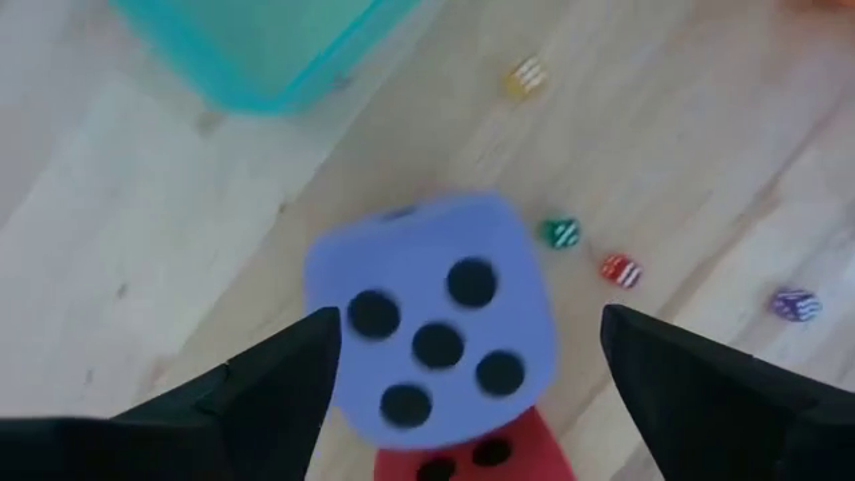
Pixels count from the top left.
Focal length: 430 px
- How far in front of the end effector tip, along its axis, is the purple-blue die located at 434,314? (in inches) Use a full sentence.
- Projected onto the approach axis, the distance from the fingertips to the purple-blue die located at 434,314 comes to 1.0 in.
